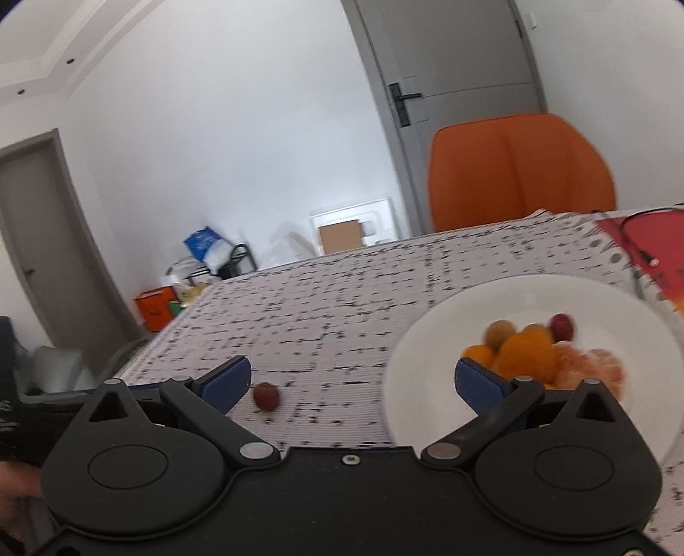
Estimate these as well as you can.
Prompt: Give me the range from the camera to point x=219, y=524.
[a] 0.09 m [b] 0.06 m [c] 0.14 m [d] 0.04 m
Response: d

Prompt: Depth estimate for point x=393, y=22, please.
[a] 1.21 m [b] 0.40 m [c] 0.70 m [d] 0.23 m
Response: a

Prompt: Depth of point x=351, y=123 from the viewer?
[a] 3.10 m [b] 1.54 m
Response: b

Prompt: Find the distance between point x=244, y=380 and the camera.
[a] 0.07 m [b] 0.12 m [c] 0.21 m
Response: b

Prompt: Give me the range from the camera to point x=289, y=249.
[a] 1.74 m [b] 0.97 m [c] 0.54 m [d] 3.12 m
Response: a

Prompt: Point x=375, y=92 is how far from the camera?
[a] 2.58 m [b] 0.43 m [c] 1.42 m [d] 0.78 m
Response: c

